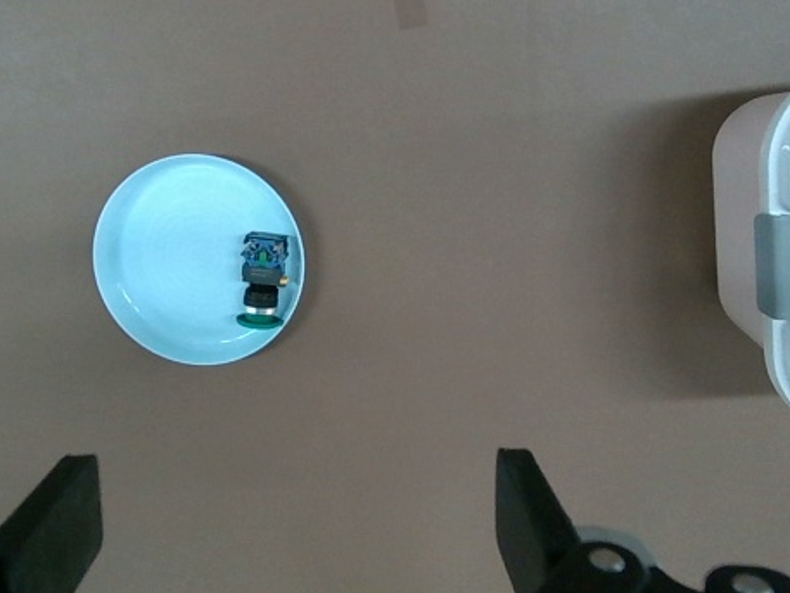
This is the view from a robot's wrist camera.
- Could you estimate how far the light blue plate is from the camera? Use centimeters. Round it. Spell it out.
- Fifty-nine centimetres
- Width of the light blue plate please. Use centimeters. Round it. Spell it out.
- Nineteen centimetres
